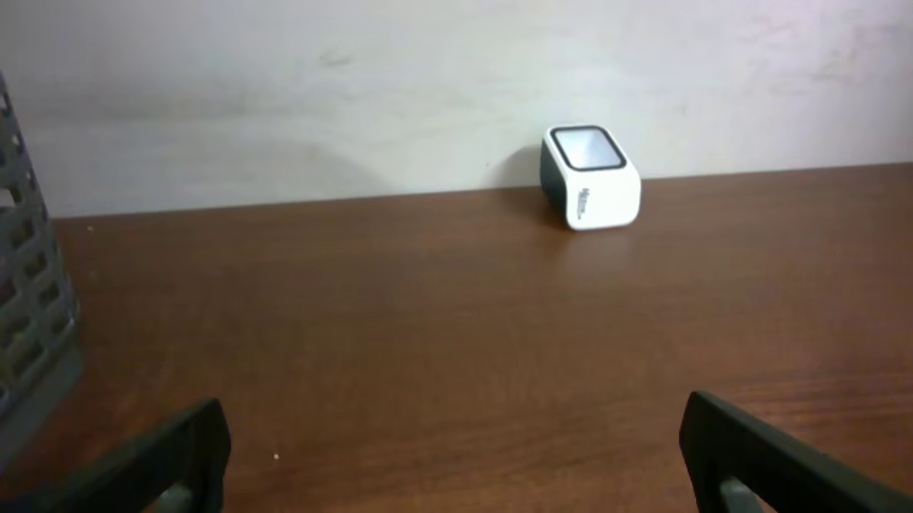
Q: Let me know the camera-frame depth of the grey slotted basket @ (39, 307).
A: Approx. 0.30 meters
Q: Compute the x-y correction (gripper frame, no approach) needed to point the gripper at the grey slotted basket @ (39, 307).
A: Left 0.27 meters, down 0.09 meters
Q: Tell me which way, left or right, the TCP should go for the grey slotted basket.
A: Left
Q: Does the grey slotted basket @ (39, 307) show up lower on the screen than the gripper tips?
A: No
